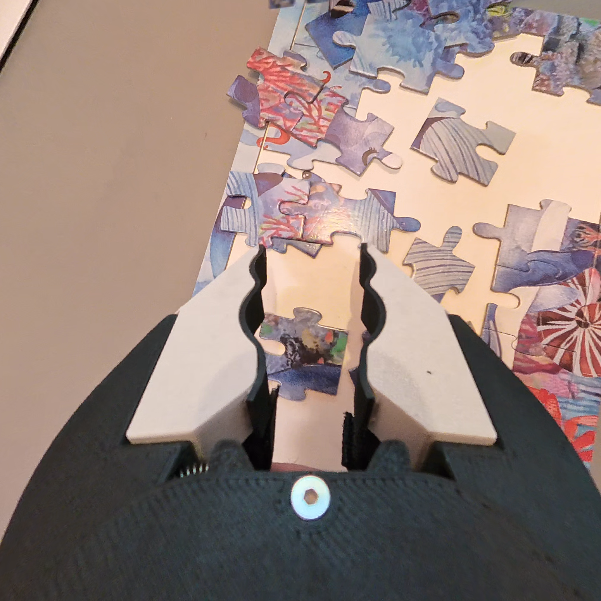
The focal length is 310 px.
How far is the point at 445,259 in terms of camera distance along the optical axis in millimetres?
164

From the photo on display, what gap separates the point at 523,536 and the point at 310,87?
0.678 ft

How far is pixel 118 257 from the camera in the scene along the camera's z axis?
0.599ft

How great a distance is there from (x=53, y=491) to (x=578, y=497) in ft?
0.292

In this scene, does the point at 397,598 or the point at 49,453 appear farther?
the point at 49,453

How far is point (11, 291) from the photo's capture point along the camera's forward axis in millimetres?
188

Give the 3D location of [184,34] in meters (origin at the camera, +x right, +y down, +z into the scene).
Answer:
(-0.071, -0.165, 0.186)

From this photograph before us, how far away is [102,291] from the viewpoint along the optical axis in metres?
0.182

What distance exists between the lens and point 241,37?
0.182 metres

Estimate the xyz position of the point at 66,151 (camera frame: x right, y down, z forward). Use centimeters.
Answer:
(-14.0, -9.1, 18.9)

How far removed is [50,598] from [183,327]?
0.056m

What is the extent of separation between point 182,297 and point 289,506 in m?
0.146

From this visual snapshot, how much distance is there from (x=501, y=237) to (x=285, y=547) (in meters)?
0.173

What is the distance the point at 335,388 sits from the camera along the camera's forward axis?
0.546ft

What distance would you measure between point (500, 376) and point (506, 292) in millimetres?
109

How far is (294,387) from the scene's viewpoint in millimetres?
169

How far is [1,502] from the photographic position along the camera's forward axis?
18.1 cm

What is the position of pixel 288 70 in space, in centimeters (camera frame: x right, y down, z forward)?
(-0.7, -13.6, 17.6)

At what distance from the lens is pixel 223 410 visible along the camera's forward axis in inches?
2.70
